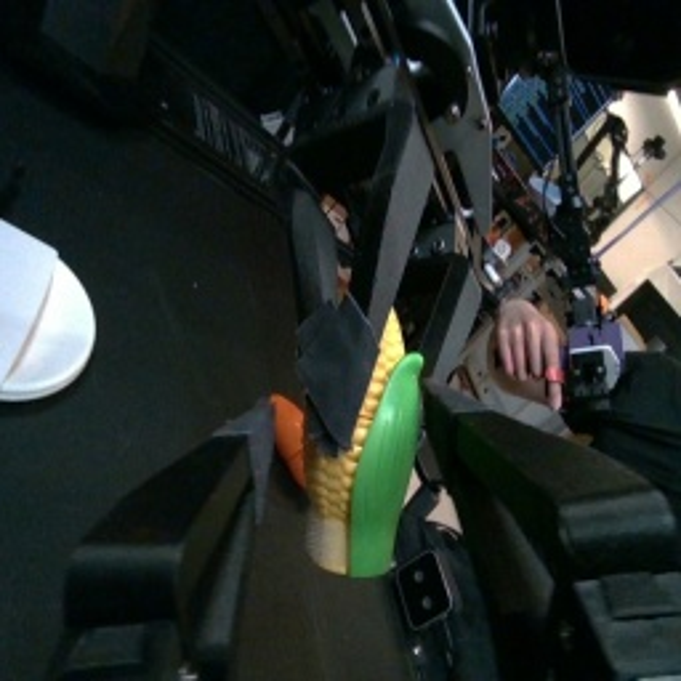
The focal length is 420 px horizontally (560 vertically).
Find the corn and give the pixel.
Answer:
(360, 453)

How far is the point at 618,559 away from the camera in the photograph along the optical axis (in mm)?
72

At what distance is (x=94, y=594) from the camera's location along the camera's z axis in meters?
0.069

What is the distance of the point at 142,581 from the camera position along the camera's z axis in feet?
0.227

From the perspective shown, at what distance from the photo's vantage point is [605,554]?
7.2 cm

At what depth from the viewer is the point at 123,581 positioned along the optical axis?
6.9 centimetres

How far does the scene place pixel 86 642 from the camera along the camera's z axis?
0.068m
